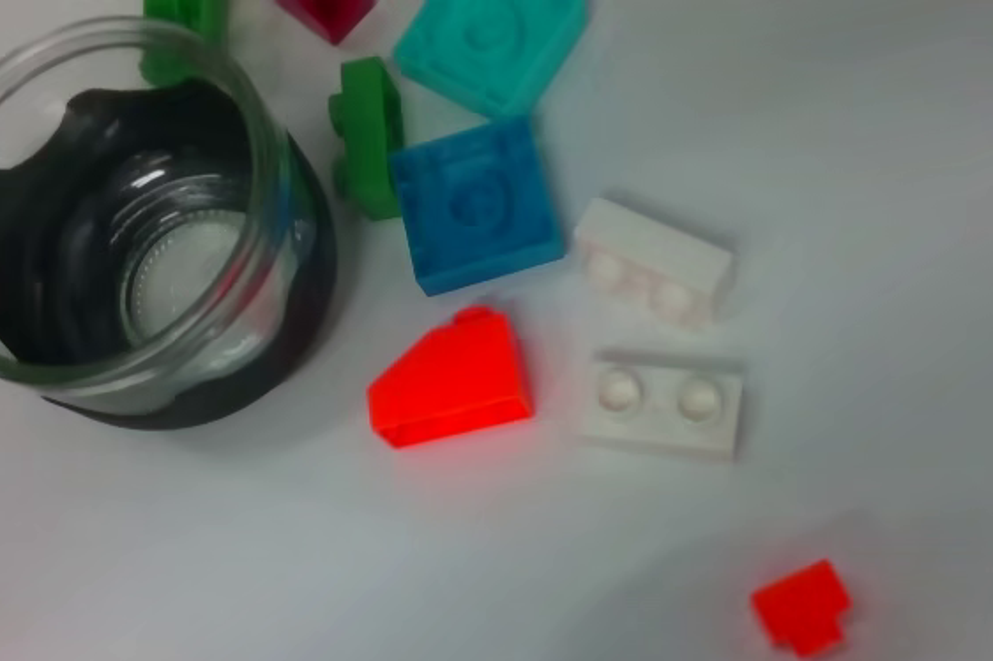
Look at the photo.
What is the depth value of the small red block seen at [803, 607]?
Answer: 20 centimetres
